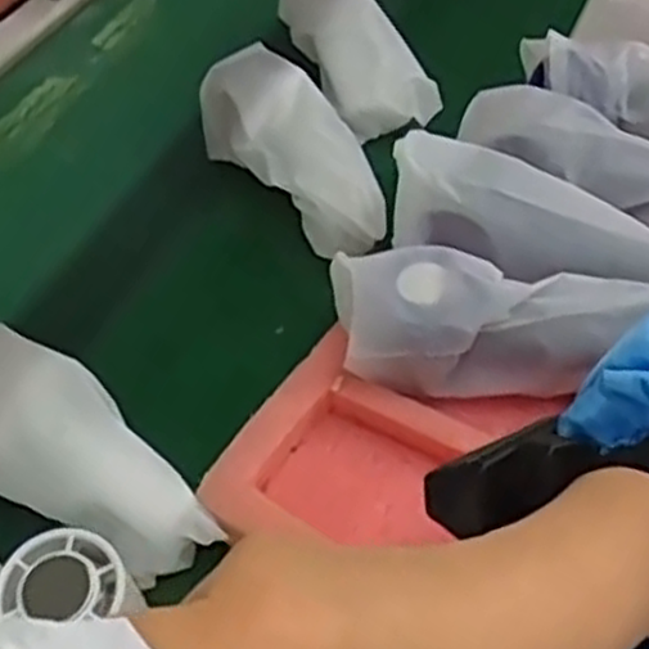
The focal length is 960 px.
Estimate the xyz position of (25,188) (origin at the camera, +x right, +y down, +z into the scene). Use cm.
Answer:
(-21.2, -9.7, 68.1)

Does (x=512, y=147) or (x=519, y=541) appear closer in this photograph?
(x=519, y=541)

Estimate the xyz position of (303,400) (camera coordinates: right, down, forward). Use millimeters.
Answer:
(-10, 37, 477)

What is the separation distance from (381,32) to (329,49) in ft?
0.131

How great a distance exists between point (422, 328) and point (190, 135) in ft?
0.958

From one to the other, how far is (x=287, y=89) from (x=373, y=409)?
25.5 centimetres

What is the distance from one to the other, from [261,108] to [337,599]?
0.437 m

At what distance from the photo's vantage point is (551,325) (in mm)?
456

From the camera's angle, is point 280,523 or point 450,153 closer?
point 280,523

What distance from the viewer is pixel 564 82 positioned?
0.582m

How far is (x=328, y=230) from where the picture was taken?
0.576 metres

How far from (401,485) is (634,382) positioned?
0.489 feet

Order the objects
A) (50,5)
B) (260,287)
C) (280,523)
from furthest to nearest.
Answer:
(50,5) > (260,287) > (280,523)

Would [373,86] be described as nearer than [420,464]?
No

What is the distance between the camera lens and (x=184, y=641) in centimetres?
23.6

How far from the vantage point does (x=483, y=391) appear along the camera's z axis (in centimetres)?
47.8

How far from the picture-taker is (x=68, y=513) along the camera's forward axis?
0.456 metres

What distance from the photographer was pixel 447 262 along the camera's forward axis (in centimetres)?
48.1

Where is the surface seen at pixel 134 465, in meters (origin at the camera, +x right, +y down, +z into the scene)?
(-0.089, 0.066, 0.454)

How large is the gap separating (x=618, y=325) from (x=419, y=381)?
0.326ft

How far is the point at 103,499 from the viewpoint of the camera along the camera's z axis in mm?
449

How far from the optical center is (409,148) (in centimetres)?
52.0

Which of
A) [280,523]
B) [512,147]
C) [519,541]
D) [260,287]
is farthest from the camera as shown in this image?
[260,287]
